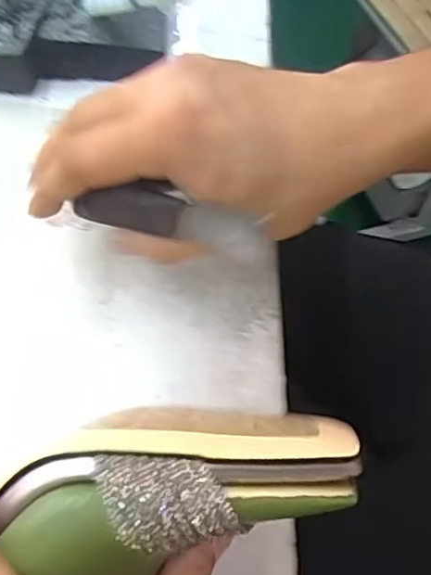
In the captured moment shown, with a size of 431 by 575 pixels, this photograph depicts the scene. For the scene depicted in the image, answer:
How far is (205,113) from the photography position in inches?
9.01

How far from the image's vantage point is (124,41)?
1.265ft

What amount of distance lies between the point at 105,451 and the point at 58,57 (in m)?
0.309

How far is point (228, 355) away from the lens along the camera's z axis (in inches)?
12.47

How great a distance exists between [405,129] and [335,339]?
0.262 metres

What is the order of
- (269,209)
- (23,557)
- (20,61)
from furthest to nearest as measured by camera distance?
(20,61) → (269,209) → (23,557)

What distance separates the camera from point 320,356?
1.562ft

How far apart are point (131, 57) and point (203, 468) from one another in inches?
12.02

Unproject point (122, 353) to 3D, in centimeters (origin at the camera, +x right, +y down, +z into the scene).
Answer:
(-5.0, 3.5, 31.3)

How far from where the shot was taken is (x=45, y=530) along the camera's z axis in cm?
17.2

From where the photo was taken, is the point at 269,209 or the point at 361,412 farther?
the point at 361,412

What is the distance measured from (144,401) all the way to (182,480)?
12.6 centimetres

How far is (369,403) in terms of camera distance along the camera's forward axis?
45.1 centimetres

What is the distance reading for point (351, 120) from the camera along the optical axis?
24.8 cm

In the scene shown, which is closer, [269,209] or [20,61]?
[269,209]

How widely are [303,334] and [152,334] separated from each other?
0.200 meters

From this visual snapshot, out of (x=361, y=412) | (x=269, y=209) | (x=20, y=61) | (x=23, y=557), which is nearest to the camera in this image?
(x=23, y=557)

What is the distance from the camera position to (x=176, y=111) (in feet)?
0.744

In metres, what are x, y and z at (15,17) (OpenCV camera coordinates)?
(-0.142, -0.191, 0.395)

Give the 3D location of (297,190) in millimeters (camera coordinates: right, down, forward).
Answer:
(34, -41, 248)

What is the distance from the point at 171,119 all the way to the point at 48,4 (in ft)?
0.793

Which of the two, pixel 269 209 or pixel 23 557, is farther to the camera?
pixel 269 209

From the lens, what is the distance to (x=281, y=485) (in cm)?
18.8
